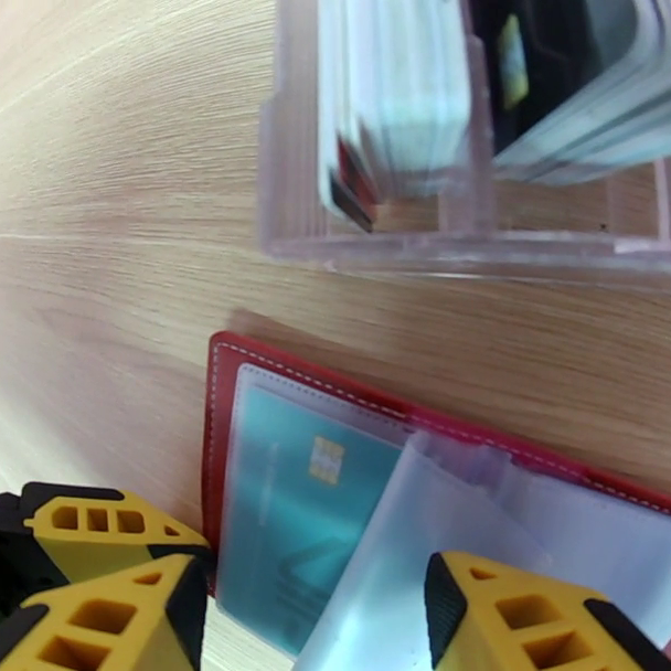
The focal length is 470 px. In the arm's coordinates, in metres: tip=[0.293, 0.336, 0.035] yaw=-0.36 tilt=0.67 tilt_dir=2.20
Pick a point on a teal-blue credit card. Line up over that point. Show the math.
Teal-blue credit card: pixel (308, 476)
Where the gripper would land: (360, 541)
Gap right in the image ≈ -0.017 m
Gap up in the image ≈ 0.013 m
Image right, in the arm's axes = (cos(yaw), sin(yaw)) = (cos(-0.36), sin(-0.36)) = (0.936, -0.352)
Image up, in the arm's axes = (-sin(yaw), cos(yaw)) = (0.352, 0.936)
Move = gap right * image right + gap up * image up = -0.017 * (0.936, -0.352) + 0.013 * (0.352, 0.936) = (-0.011, 0.018) m
New position = tip + move = (0.293, 0.336) + (-0.011, 0.018) = (0.282, 0.354) m
Length of the move = sqrt((-0.011)^2 + 0.018^2) = 0.021 m
Already lined up (within 0.02 m)? 0.021 >= 0.02, so no
